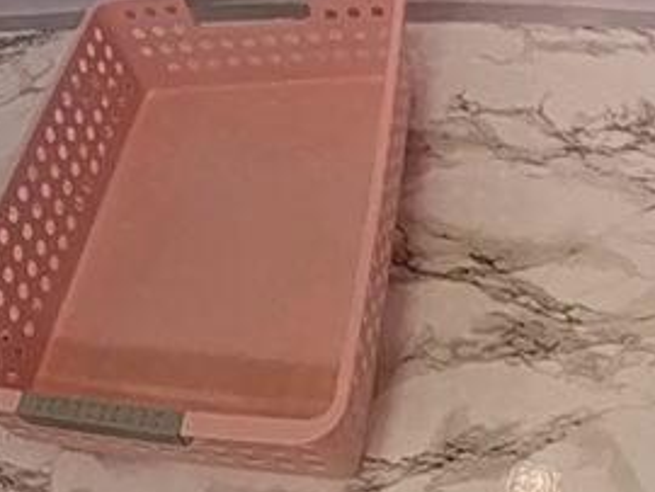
**Question:** Find out if point (321, 124) is farther than 1000 millimeters from the camera
**Answer:** no

**Question:** camera distance: point (212, 112) less than point (3, 25)?
**Answer:** yes

**Question:** Point (132, 32): how much farther than point (379, 173)?
**Answer:** Seen from the camera, point (132, 32) lies further off than point (379, 173) by about 156 millimeters.

**Question:** Could you work out the distance between point (132, 32) and point (379, 173)?
**Answer:** Straight-line distance, point (132, 32) to point (379, 173): 245 millimeters.

**Question:** In this picture, how far from the camera is point (549, 357)?
**Answer:** The distance between the lens and point (549, 357) is 399 millimeters.

**Question:** How far is point (551, 107) from me, looking through this camera?
**Answer:** Along the camera's viewing axis, point (551, 107) is 492 millimeters out.

